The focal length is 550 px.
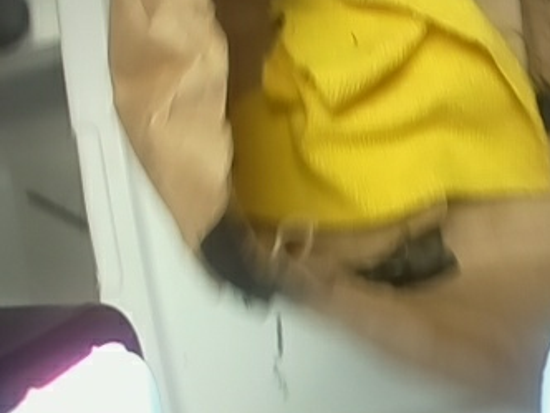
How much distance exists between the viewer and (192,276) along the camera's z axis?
0.282 metres

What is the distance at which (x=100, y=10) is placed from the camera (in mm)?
300

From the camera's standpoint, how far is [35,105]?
342mm

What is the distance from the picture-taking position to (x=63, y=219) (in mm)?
347

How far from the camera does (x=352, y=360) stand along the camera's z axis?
0.266m

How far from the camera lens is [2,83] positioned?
0.345 m

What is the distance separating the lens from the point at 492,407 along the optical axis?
0.251 meters
